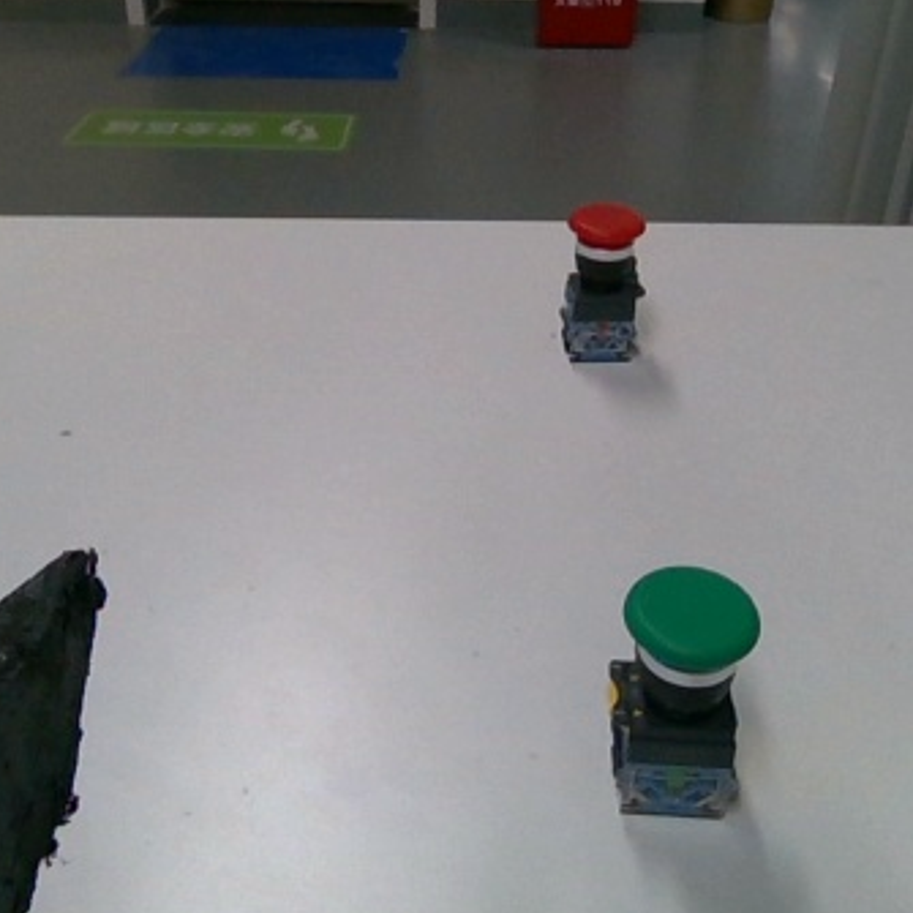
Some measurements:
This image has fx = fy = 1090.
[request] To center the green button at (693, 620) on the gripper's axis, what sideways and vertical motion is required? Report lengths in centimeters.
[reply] It's 6.0 cm right and 14.1 cm down in the gripper's frame.
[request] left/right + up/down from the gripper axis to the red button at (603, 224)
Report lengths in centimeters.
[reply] The in-plane displacement from the gripper axis to the red button at (603, 224) amounts to 7.1 cm right and 14.5 cm down.
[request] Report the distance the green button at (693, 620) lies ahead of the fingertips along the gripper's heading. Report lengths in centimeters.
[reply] Around 14.1 cm to go.
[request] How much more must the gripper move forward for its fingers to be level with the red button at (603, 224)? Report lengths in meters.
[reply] 0.414 m along the approach axis.
